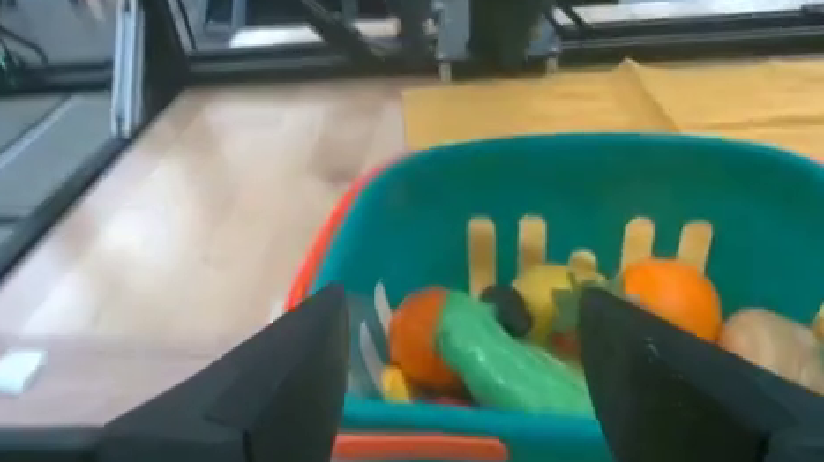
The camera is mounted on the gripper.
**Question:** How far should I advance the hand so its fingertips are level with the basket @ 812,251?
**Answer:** 13.2 cm more.

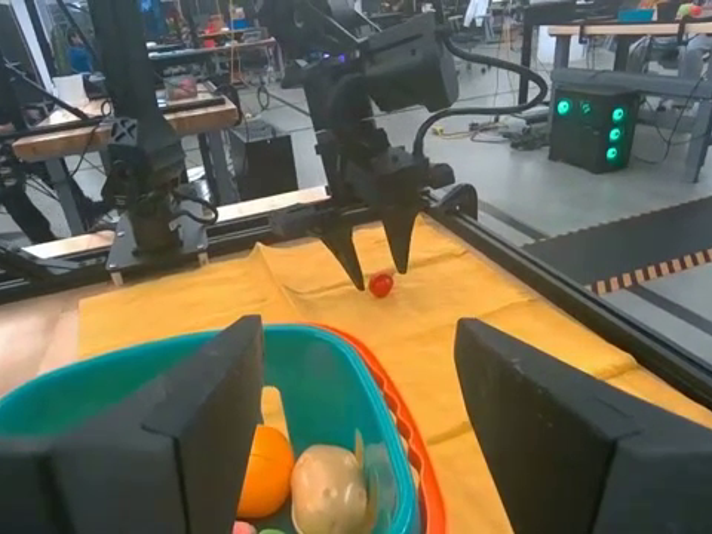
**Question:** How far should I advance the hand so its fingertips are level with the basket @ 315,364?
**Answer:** 15.8 cm more.

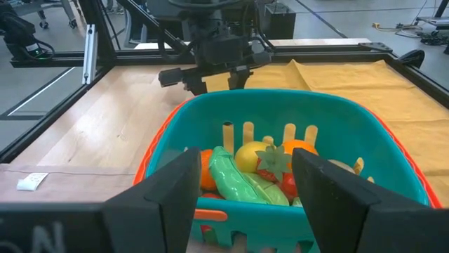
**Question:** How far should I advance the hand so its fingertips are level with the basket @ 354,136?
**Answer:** 13.8 cm more.

